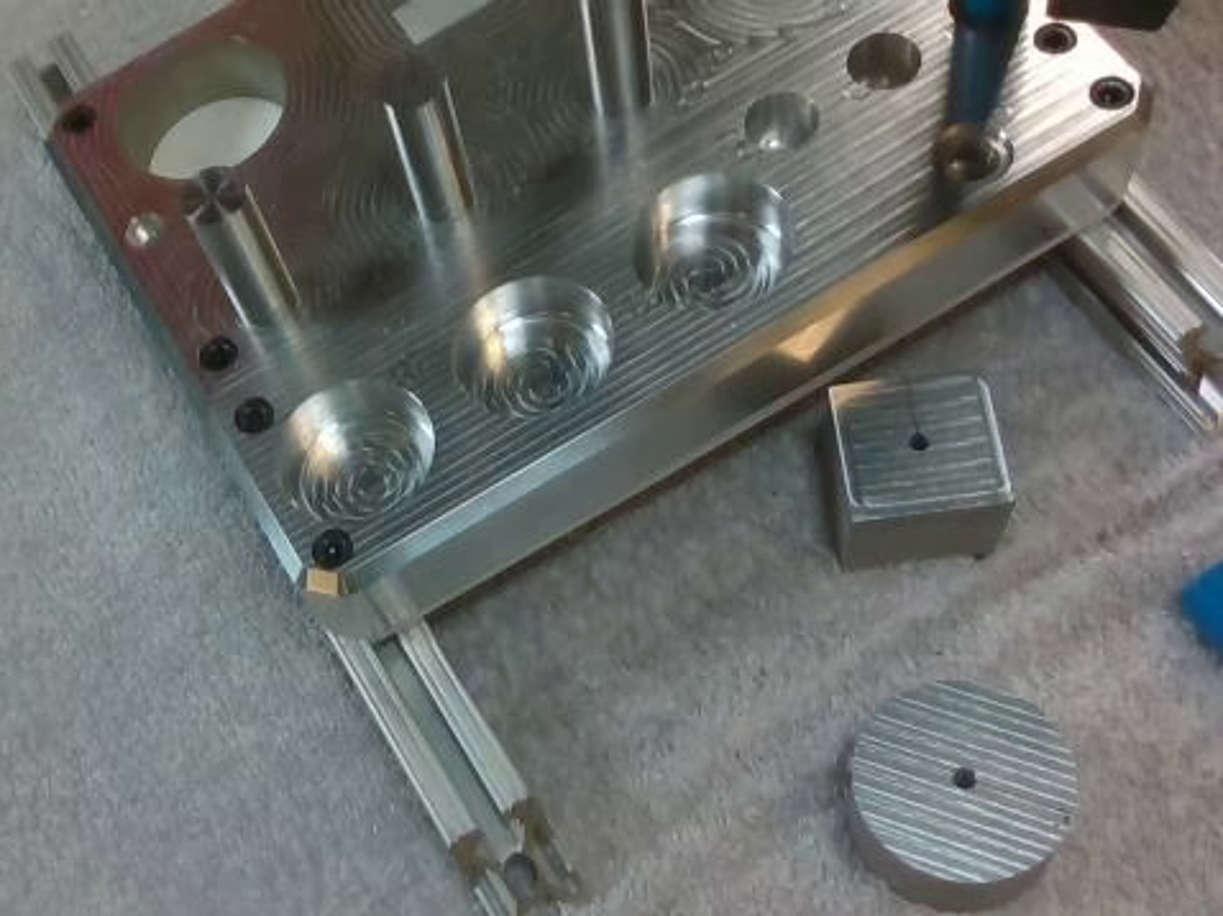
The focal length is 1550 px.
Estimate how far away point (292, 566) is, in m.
0.39
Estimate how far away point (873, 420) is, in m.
0.40
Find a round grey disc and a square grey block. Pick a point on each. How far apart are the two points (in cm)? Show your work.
Round grey disc: pixel (963, 773), depth: about 36.2 cm
Square grey block: pixel (919, 474), depth: about 39.1 cm
Gap in the image plane: about 7.2 cm
Depth gap = 39.1 - 36.2 = 2.9 cm
Distance = sqrt(gap in the image plane^2 + depth gap^2) = sqrt(7.2^2 + 2.9^2) = 7.8 cm
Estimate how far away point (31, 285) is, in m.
0.51
